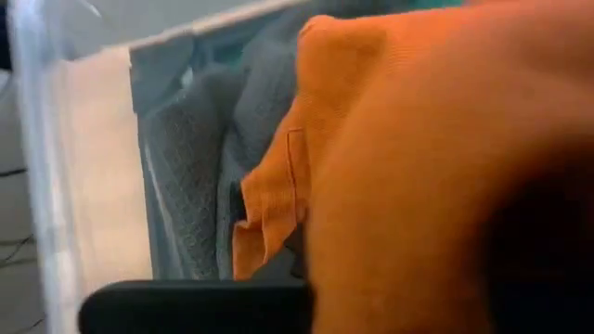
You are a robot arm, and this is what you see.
Checking: how far is the point at (151, 43) from my camera right now? -> 270 mm or so.
Using depth, how far is the dark grey towel at pixel (191, 186) from the point at (151, 43)? -> I'd say 157 mm.
Given the point at (131, 216) and the dark grey towel at pixel (191, 186), return the one farther from the camera. -> It would be the point at (131, 216).
Is the camera more than 30 mm away from the point at (305, 263)? -> Yes
Range to the point at (218, 190)? -> I'd estimate 197 mm.
Give me the depth of the point at (210, 129). -> I'd say 204 mm.
From the camera, how far is the point at (95, 151)? -> Roughly 273 mm.
